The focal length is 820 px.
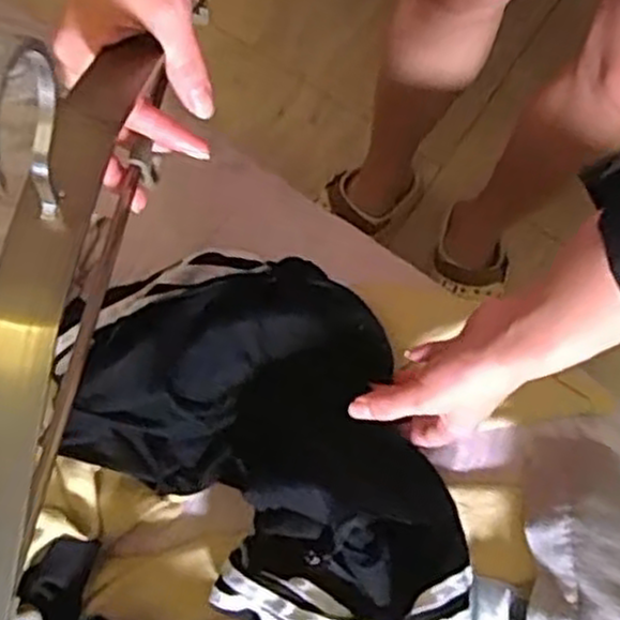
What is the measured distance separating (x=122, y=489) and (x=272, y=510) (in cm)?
11.2

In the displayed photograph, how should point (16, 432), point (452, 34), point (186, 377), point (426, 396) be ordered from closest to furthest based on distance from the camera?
point (16, 432) < point (426, 396) < point (186, 377) < point (452, 34)

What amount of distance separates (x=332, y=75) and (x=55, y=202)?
950mm

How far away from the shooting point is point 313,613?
19.63 inches

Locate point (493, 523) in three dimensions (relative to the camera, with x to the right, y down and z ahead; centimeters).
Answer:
(12.9, 15.0, 58.1)

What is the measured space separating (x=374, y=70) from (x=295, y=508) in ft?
2.851

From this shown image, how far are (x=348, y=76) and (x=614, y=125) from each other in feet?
1.734

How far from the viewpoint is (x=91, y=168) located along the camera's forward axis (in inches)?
13.25

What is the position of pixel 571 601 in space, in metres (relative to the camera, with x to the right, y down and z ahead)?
(0.162, 0.180, 0.511)

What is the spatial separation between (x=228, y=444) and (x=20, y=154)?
311mm

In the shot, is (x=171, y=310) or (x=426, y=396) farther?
(x=171, y=310)

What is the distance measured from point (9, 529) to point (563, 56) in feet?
3.643

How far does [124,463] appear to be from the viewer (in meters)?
0.561

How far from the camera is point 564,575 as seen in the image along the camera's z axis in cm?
51.9

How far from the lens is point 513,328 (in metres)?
0.445

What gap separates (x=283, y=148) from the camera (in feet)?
3.833

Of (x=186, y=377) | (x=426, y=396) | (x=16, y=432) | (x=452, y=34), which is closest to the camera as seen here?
(x=16, y=432)

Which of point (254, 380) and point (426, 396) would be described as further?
point (254, 380)

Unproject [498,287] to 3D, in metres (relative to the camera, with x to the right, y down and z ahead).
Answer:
(0.239, -0.029, 1.043)

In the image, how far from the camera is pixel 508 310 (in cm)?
45.6

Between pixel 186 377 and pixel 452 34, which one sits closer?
pixel 186 377

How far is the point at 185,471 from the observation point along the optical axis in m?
0.571

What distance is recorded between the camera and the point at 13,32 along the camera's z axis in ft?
2.507
